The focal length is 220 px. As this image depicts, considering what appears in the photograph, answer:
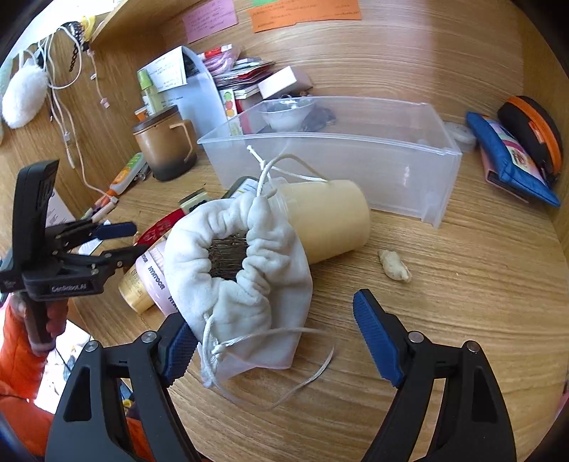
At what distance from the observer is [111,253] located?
15.1cm

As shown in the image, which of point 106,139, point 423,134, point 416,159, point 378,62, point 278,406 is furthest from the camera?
point 106,139

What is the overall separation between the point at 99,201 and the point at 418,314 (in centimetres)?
52.5

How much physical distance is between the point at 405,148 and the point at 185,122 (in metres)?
0.289

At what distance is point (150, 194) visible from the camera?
0.320m

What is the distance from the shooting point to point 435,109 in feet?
0.885

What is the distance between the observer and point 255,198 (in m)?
0.105

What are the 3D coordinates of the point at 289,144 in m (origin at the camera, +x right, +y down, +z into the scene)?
(0.007, -0.080, 0.178)

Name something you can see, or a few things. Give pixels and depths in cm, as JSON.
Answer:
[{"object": "beige cup", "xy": [327, 216], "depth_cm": 13.7}, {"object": "white drawstring bag", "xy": [241, 284], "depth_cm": 8.8}, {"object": "bin", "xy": [356, 157], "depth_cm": 16.1}]

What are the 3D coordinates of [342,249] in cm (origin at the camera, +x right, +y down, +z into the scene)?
(4.3, 0.9, 15.1)

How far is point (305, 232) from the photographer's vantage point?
5.22 inches

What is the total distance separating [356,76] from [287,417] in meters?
0.460

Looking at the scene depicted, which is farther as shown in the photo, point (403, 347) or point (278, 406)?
point (278, 406)

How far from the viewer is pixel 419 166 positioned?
0.138 meters

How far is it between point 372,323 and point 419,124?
11.01 inches

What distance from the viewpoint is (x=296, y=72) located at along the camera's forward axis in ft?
0.971

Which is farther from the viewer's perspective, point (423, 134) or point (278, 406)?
point (423, 134)

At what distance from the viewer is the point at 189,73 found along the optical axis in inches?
10.99
